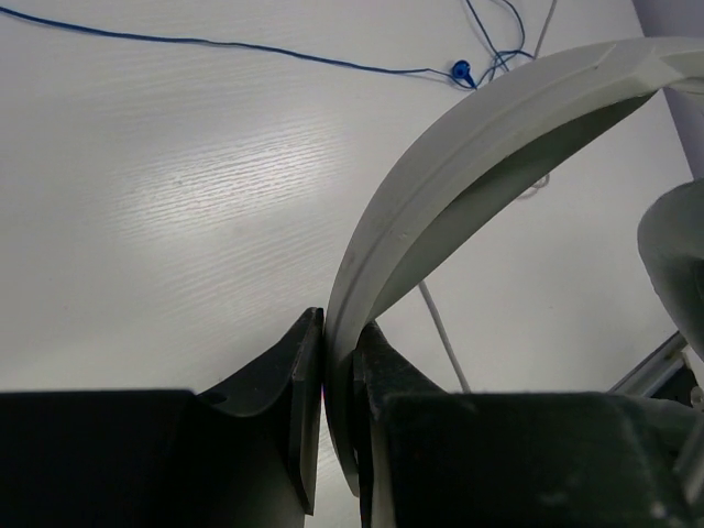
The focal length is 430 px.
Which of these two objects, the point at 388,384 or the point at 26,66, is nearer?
the point at 388,384

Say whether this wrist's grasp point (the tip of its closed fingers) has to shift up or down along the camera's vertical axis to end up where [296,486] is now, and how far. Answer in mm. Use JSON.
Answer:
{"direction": "down", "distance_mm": 26}

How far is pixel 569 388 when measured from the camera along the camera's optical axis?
0.426 m

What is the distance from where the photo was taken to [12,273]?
237mm

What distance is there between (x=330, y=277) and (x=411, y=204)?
23.0cm

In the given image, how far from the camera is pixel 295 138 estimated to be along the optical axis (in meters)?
0.326

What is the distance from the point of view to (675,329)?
523 millimetres

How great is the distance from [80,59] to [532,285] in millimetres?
406

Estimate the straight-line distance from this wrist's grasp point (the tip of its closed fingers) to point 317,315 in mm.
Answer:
15

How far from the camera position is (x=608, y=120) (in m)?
0.109

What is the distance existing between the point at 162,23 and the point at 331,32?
131 mm

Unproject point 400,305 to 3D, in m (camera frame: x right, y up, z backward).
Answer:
(0.037, -0.028, -0.349)

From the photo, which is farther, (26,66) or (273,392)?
(26,66)

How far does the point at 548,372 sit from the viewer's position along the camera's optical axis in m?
0.415

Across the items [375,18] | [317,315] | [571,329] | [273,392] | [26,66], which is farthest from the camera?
[571,329]

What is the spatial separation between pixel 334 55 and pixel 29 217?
0.816 ft

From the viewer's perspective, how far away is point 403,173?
0.349ft

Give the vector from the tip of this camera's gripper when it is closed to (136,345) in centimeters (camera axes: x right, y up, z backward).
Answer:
(-12.7, -3.0, -11.0)

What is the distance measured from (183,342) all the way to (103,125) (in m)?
0.145

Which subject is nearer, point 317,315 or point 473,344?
point 317,315

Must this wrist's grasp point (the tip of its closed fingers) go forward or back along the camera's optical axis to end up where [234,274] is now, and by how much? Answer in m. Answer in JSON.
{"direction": "forward", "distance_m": 0.142}

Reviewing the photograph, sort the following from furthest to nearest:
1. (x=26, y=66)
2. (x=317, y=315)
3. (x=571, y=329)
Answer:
1. (x=571, y=329)
2. (x=26, y=66)
3. (x=317, y=315)

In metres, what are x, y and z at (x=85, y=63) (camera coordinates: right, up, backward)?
(-0.169, 0.129, -0.266)

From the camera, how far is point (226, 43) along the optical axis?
12.21 inches

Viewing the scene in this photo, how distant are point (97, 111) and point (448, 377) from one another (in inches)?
12.57

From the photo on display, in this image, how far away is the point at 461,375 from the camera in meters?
0.367

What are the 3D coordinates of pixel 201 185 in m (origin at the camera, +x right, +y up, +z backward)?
(-0.103, 0.057, -0.289)
